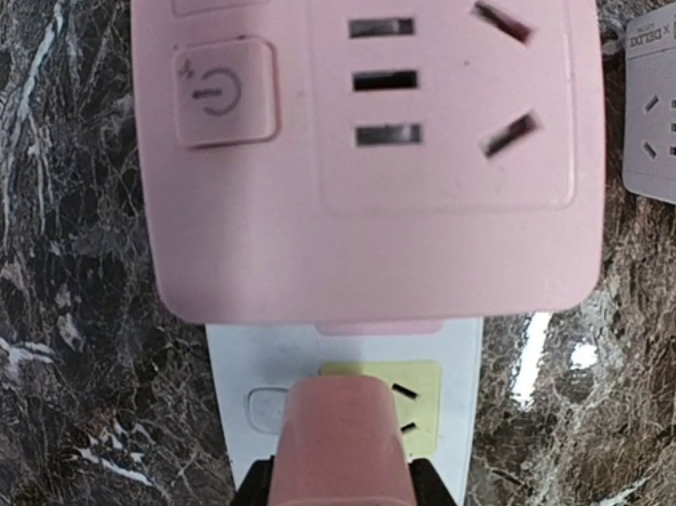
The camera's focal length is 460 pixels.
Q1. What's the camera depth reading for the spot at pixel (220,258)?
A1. 5.6 centimetres

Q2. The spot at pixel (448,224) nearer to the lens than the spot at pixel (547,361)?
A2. yes

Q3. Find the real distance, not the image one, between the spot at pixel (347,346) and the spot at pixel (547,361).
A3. 8.0 centimetres

